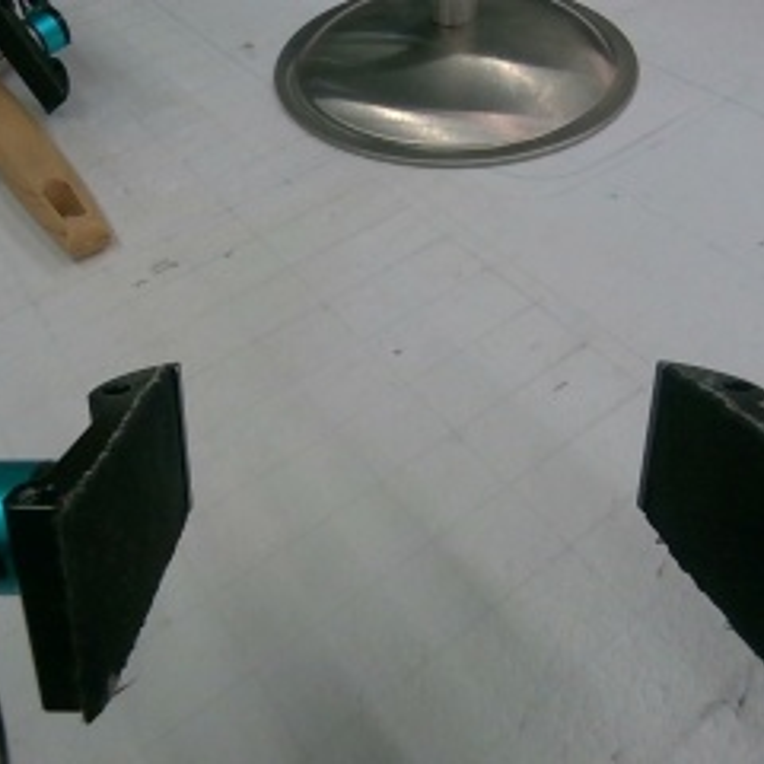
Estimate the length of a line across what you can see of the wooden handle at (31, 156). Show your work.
True size ≈ 2.2 cm
Opposite edges: (5, 178), (52, 140)
Size in the image = sqrt((52 - 5)^2 + (178 - 140)^2) = 60 px
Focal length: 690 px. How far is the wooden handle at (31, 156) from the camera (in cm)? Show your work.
Depth = focal length * true size / size in the image = 690 * 2.2 / 60 = 25.3 cm
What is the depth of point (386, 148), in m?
0.251
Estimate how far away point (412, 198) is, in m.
0.236
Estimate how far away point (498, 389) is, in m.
0.183
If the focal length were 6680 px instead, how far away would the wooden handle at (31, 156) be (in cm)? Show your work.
Depth = focal length * true size / size in the image = 6680 * 2.2 / 60 = 244.9 cm
